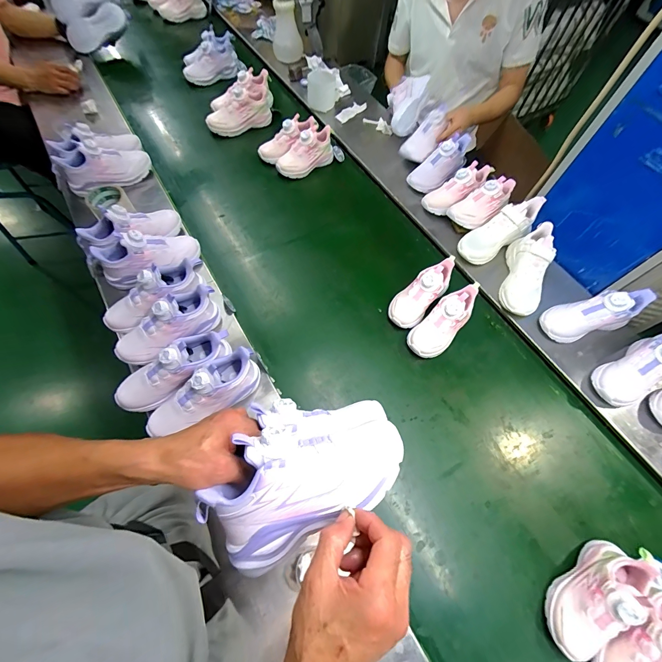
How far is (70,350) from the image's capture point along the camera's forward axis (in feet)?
6.697

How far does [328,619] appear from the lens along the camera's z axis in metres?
0.233

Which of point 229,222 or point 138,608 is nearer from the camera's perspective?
point 138,608

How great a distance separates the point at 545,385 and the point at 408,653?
574mm

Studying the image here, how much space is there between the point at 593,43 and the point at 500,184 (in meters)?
1.749

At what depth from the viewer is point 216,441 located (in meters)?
0.326

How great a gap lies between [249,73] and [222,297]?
755 mm

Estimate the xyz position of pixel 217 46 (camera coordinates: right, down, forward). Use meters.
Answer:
(-0.378, -0.945, 1.077)

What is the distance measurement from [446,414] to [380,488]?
44.2 centimetres

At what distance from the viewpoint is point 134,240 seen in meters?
0.713

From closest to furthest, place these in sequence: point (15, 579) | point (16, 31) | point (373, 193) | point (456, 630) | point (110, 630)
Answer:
1. point (15, 579)
2. point (110, 630)
3. point (456, 630)
4. point (373, 193)
5. point (16, 31)

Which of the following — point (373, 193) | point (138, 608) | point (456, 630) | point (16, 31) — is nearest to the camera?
point (138, 608)

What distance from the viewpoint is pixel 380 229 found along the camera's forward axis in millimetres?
938

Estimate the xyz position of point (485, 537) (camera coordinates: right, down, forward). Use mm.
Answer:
(287, 382, 601)

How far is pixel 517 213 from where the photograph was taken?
2.562 feet

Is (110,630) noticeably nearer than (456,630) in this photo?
Yes

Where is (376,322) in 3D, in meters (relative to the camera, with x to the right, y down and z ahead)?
(0.110, -0.020, 0.784)

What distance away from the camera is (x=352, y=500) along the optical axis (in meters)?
0.305

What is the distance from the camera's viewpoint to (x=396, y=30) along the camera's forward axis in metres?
1.001

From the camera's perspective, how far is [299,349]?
2.570 ft

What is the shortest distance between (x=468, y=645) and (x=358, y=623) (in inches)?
19.31

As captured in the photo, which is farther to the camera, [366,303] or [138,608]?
[366,303]

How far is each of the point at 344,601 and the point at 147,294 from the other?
25.74 inches
